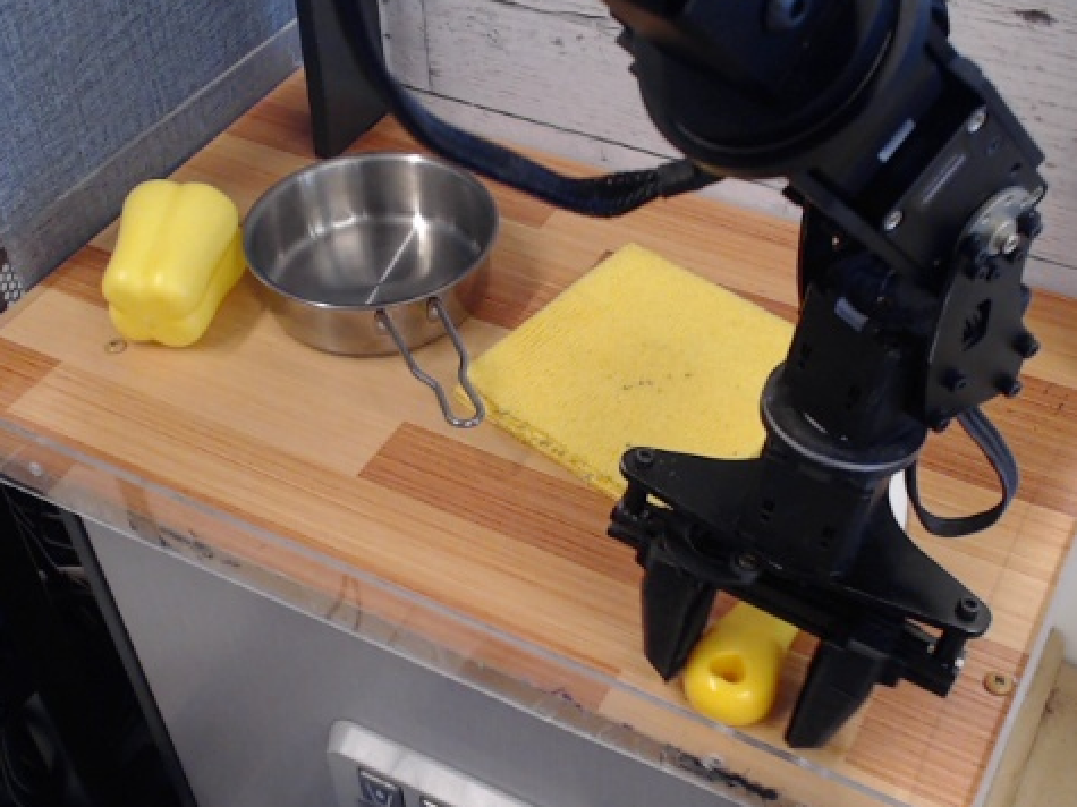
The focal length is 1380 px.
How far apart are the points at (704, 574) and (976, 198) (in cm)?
15.1
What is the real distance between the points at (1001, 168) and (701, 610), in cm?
18.4
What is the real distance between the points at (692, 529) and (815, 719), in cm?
6.4
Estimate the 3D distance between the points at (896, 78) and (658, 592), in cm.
19.9
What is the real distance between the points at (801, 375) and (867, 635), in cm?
7.8
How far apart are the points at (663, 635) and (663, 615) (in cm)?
0.9
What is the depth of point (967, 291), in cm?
27.6
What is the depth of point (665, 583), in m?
0.376
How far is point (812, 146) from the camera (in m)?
0.211
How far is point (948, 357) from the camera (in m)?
0.291
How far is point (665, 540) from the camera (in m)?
0.372
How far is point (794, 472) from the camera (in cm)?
33.3
